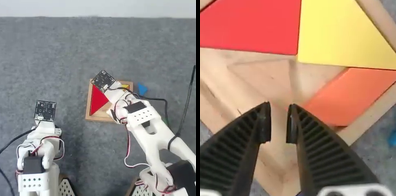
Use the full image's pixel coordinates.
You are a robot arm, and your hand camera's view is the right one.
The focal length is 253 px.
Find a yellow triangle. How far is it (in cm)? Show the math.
Position in the image: (336, 26)
Edges: (298, 50), (357, 4)
Size in pixels = √((357 − 298)² + (50 − 4)²) = 75 px
True size ≈ 4.4 cm
Depth = focal length × true size / size in pixels = 253 × 4.4 / 75 = 14.8 cm
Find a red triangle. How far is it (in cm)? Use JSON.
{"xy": [247, 10], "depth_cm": 13.6}
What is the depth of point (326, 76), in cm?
15.3
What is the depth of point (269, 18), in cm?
13.8
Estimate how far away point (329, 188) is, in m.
0.08
